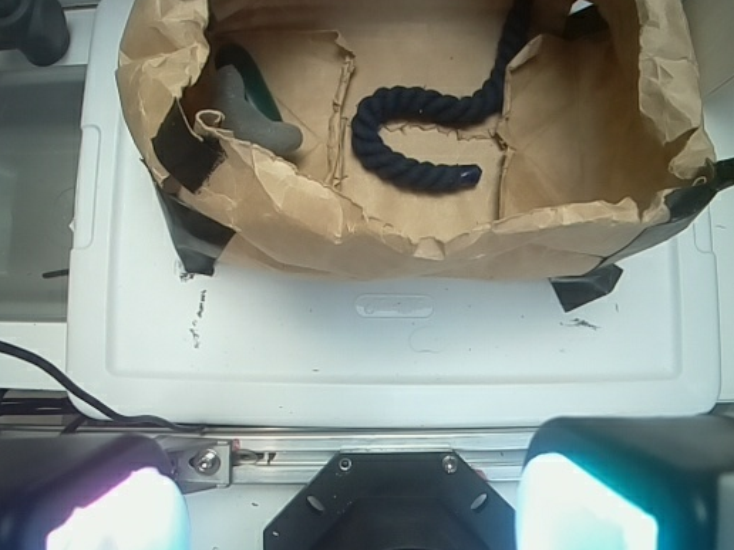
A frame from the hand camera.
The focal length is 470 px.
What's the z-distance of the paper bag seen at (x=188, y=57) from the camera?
0.194 m.
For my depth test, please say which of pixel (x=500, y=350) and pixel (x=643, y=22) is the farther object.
Pixel (x=500, y=350).
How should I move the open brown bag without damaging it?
Gently, supporting it from underneath
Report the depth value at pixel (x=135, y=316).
0.284 m.
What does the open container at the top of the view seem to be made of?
Crinkled brown paper
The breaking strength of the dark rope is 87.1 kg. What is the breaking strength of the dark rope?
The dark rope's breaking strength is 87.1 kg.
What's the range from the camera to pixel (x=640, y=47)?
0.202 m.
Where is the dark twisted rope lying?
The rope is lying inside the open brown bag.
